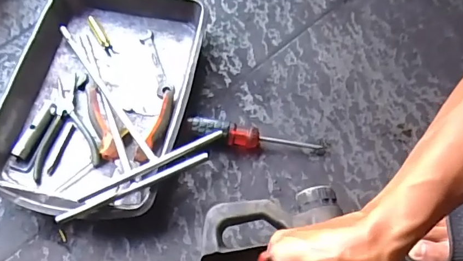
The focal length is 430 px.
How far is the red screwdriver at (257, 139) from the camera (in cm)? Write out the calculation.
Edges: (186, 125), (325, 152)
Physical size across the view: about 19.0 cm
Size in pixels = sqrt((325 - 186)^2 + (152 - 125)^2) = 142 px
Depth = focal length * physical size / size in pixels = 430 * 19.0 / 142 = 57.5 cm
